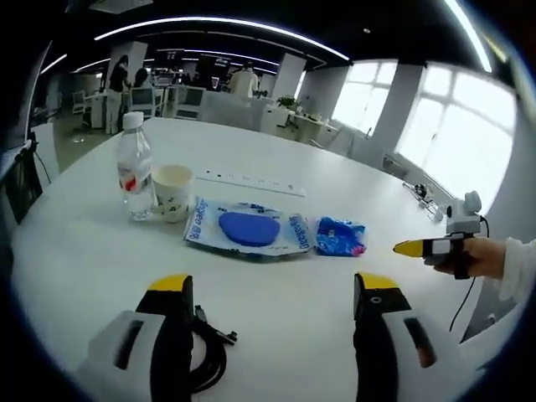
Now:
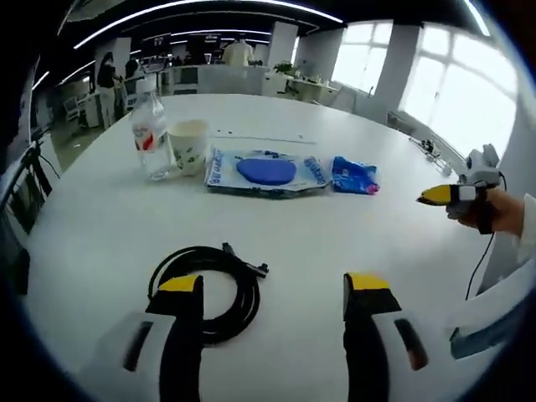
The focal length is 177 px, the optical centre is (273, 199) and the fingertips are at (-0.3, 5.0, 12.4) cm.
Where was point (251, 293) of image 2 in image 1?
[218, 359]
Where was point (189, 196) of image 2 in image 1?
[167, 248]
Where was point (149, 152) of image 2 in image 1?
[132, 193]
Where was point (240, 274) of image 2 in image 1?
[209, 340]
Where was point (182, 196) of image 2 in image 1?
[160, 247]
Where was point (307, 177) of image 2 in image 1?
[290, 239]
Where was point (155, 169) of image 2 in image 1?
[137, 209]
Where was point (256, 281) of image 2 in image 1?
[224, 349]
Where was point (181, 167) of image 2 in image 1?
[163, 212]
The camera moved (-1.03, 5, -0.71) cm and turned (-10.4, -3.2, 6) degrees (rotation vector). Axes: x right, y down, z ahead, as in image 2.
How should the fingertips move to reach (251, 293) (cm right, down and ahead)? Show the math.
Same point in image 1: (218, 359)
Lens distortion: too large to triangulate
Estimated depth ~ 15.4 cm
Right of the camera ~ -2.1 cm
Down from the camera ~ 9.2 cm
From the fingertips = (right, down, depth) - fingertips = (-2.1, 9.2, 15.4) - (-0.3, 5.0, 12.4) = (-1.8, 4.2, 3.0) cm
Is that point where the fingertips would close? no
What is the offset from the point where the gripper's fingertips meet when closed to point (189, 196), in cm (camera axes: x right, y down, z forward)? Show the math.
Same point in image 1: (167, 248)
Lens distortion: too large to triangulate
Estimated depth ~ 25.3 cm
Right of the camera ~ -13.0 cm
Down from the camera ~ -0.4 cm
From the fingertips = (right, down, depth) - fingertips = (-13.0, -0.4, 25.3) - (-0.3, 5.0, 12.4) = (-12.7, -5.4, 12.9) cm
Is that point where the fingertips would close? no
